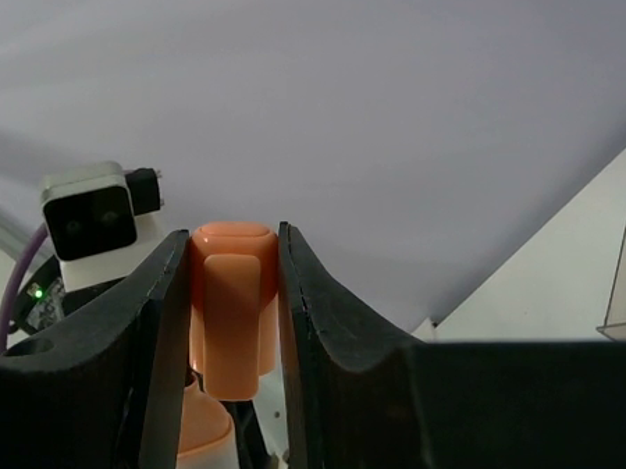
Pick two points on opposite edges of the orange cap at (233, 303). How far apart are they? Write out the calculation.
Real size ≈ 4.6 cm
Edges: (232, 400), (234, 223)
Apparent size = √((234 − 232)² + (400 − 223)²) = 177 px
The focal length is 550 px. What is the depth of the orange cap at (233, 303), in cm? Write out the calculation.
Distance from the camera = focal length × real size / apparent size = 550 × 4.6 / 177 = 14.3 cm
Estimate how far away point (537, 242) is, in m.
0.66
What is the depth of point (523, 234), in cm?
71.3
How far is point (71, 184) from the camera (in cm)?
26.4
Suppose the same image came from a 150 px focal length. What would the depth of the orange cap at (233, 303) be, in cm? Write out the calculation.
Distance from the camera = focal length × real size / apparent size = 150 × 4.6 / 177 = 3.9 cm
